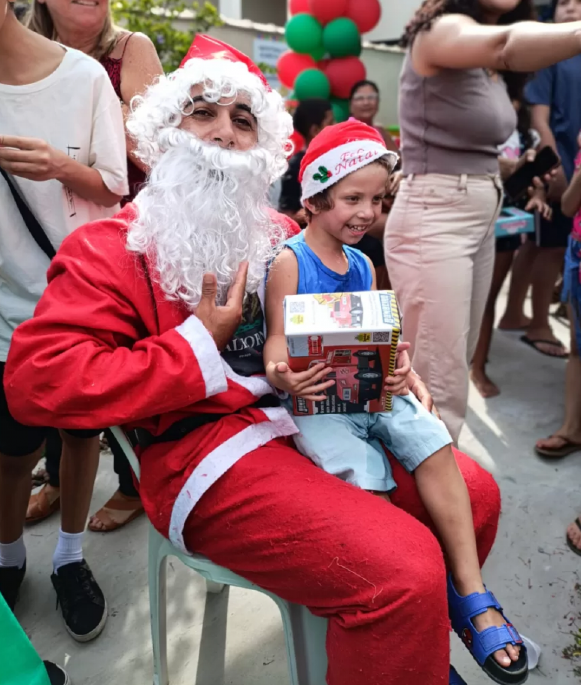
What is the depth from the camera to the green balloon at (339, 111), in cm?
695.3
